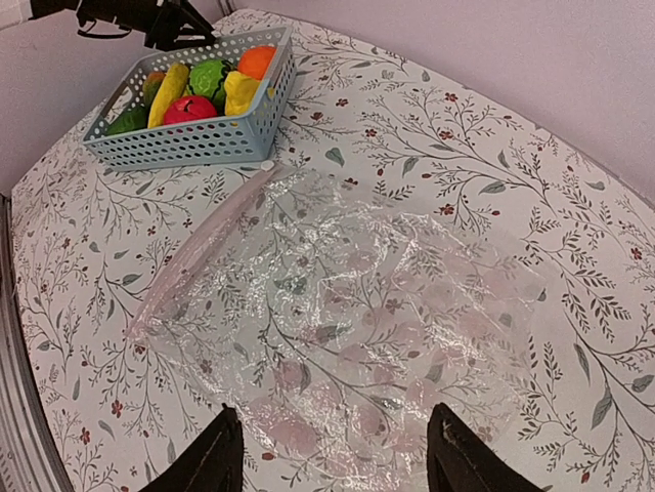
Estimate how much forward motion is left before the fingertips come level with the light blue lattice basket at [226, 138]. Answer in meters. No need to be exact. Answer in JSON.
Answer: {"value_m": 0.33}
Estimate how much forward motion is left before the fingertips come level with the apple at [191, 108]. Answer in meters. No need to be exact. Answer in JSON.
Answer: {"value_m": 0.37}
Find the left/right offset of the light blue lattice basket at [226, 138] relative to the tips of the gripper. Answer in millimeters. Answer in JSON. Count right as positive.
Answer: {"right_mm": -117}
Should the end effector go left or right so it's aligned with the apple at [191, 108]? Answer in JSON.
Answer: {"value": "left"}
